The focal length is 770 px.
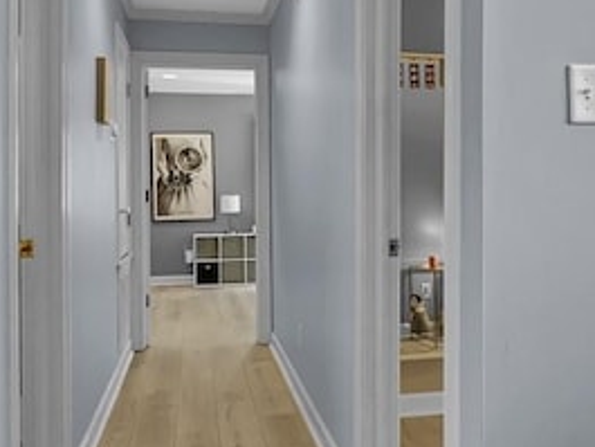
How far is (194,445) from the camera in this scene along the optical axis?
3.54 metres

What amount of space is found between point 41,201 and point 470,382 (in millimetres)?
1741

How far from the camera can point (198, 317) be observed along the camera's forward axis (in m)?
6.88

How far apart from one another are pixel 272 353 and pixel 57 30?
3179mm

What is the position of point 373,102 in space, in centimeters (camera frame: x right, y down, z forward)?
(25, -40, 251)

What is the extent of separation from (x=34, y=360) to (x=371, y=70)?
150 cm

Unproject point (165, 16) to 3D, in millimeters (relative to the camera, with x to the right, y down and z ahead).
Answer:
(-936, -1488, 5609)

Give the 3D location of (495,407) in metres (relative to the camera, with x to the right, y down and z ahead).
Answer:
(0.39, 0.36, 1.52)

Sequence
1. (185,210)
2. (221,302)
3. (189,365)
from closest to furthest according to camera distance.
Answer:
(189,365) → (221,302) → (185,210)

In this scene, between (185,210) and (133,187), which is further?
(185,210)

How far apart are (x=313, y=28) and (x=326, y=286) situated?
3.95ft

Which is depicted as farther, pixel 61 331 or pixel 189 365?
pixel 189 365

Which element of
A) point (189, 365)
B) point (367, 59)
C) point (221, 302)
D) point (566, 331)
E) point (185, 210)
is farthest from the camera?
point (185, 210)

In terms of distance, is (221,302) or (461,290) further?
(221,302)

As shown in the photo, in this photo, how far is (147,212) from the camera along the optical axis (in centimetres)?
597

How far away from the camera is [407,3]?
400 cm

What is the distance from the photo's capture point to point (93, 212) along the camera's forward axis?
351cm

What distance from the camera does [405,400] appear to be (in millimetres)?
3972

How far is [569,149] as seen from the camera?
1.50 m

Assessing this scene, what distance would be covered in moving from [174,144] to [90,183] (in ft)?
18.8

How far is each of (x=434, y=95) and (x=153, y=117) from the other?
5539mm

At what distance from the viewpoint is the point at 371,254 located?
252 centimetres

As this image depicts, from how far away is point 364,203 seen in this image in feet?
8.31
